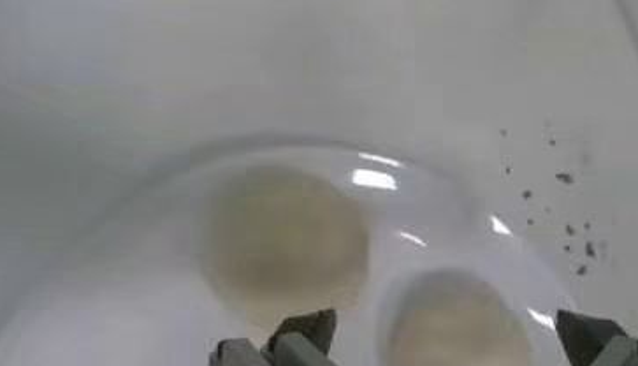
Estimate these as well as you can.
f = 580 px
i need the depth for the baozi seen at (459,321)
In centimeters, please. Number only. 31.9
Would you say the point at (600,74) lies more than 30 centimeters from where the camera is? Yes or no? yes
Compute the norm of the vector from the point at (62,23) to the baozi seen at (459,321). In centimeters, please. Number only. 27.3
How far from the point at (129,322) is the point at (120,342) in centimeters? Number only. 0.9
Tell me the distance from the viewpoint to the point at (120,342). In centimeters, please. Number only. 26.9
the camera and the point at (210,303) more than 51 centimeters apart? Yes or no? no
